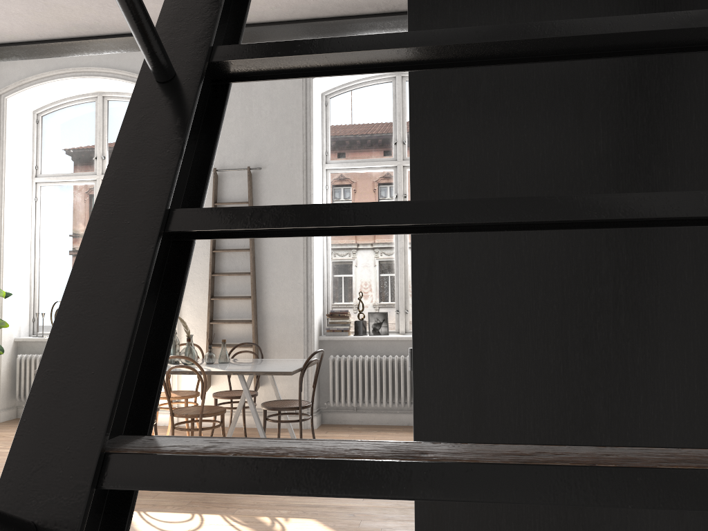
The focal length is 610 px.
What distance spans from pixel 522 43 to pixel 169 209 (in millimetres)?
435

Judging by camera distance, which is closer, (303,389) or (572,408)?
(572,408)

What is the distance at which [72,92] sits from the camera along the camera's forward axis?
745cm

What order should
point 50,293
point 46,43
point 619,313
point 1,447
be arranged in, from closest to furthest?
point 619,313
point 46,43
point 1,447
point 50,293

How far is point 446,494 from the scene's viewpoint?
17.4 inches

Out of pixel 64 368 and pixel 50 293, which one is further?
pixel 50 293

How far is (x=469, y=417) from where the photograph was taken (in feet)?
3.77

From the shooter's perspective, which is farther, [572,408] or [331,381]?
[331,381]

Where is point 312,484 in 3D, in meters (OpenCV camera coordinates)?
(-0.03, 0.16, 0.46)

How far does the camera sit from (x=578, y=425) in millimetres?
1121

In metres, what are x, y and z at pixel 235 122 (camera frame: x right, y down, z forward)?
(-1.30, -1.63, 6.73)

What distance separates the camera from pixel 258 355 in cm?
654

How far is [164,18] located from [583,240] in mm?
802

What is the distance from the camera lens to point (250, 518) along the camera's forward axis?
3739 millimetres

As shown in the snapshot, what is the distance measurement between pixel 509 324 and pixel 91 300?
795 mm

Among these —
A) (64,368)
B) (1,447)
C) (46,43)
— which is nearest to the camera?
(64,368)

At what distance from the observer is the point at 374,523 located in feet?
11.9

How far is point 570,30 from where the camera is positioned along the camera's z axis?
0.67 m

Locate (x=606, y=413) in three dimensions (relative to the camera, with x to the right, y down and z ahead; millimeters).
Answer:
(458, 260, 1115)

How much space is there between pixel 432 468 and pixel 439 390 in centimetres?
72

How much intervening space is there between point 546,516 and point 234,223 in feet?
2.82

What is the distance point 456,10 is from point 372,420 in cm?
580

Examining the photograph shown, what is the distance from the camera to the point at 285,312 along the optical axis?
6.54 metres
